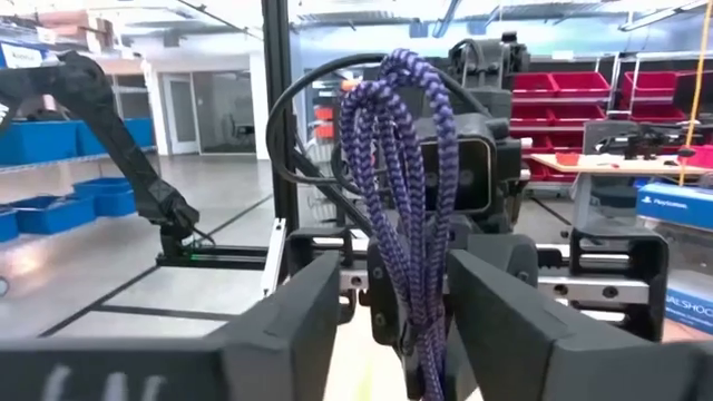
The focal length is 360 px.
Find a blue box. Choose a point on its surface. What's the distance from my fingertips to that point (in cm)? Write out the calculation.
Where the fingertips would meet: pixel (394, 262), depth ≈ 10.9 cm
Blue box: pixel (36, 143), depth ≈ 242.1 cm
Forward = object depth − fingertip depth = 242.1 − 10.9 = 231.2 cm
Right of the fingertips ≈ -219.2 cm
Down from the fingertips ≈ -41.1 cm
Total distance = √(forward² + right² + down²) = √(231.2² + (-219.2)² + (-41.1)²) = 321.2 cm
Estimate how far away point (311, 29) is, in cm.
453.5
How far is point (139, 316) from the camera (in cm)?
203.3
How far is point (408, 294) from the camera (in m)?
0.11
